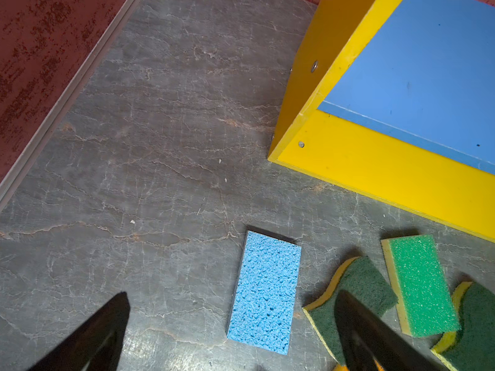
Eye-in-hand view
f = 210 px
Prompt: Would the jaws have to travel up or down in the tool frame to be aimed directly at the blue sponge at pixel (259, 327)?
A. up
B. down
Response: B

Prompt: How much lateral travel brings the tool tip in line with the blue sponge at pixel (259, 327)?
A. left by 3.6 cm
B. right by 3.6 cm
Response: B

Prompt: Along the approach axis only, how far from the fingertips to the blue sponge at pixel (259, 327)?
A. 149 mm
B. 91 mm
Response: B

